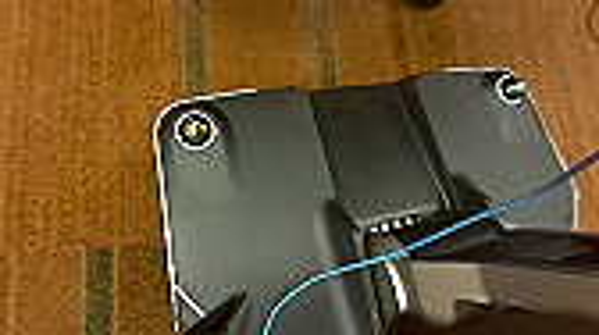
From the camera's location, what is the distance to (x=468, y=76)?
1.855ft

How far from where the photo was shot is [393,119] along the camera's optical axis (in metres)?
0.55

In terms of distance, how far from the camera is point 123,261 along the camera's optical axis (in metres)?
0.64

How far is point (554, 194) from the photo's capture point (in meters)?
0.52

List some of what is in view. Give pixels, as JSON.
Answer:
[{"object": "thin blue cable", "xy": [429, 236]}]

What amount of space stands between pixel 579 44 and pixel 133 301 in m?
1.46

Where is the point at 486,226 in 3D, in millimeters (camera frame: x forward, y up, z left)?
(375, -68, -217)

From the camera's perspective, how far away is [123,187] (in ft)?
2.18

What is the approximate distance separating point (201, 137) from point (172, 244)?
14.2 centimetres

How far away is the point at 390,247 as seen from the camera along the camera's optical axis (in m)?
0.36

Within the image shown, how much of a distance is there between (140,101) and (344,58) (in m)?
0.50

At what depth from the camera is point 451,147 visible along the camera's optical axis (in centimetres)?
51.6

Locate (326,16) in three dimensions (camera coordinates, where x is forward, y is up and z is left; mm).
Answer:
(853, 401, -71)

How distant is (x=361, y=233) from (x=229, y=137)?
0.724 ft

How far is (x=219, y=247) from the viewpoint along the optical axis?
400 mm

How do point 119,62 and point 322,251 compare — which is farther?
point 119,62

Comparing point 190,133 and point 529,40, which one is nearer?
point 190,133

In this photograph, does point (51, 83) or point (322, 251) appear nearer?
point (322, 251)
